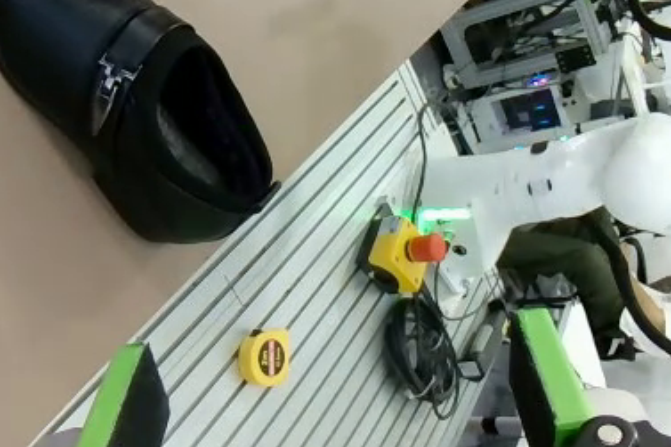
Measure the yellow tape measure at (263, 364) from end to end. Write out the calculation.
True span ≈ 6.1 cm
Edges: (263, 330), (263, 387)
Span in the image = 387 - 330 = 57 px
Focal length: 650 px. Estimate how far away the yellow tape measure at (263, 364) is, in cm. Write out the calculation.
Distance = focal length * true span / span in the image = 650 * 6.1 / 57 = 69.6 cm
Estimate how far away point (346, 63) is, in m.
0.655
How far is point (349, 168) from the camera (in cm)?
87.2
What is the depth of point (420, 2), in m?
0.812
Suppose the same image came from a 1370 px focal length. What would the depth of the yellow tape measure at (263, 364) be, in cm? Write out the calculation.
Distance = focal length * true span / span in the image = 1370 * 6.1 / 57 = 146.6 cm
